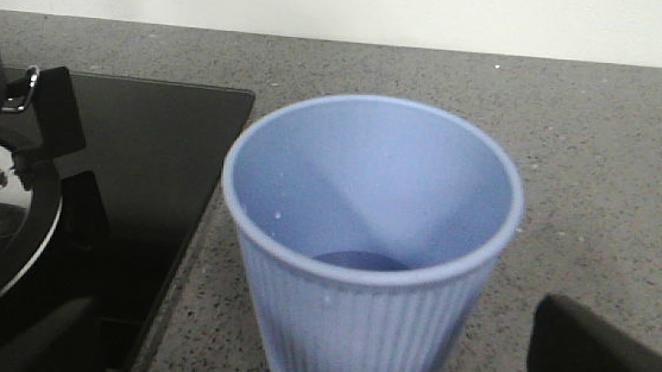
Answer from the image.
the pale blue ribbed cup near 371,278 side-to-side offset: 1.0 centimeters to the right
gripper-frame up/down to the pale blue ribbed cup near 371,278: 0.3 centimeters up
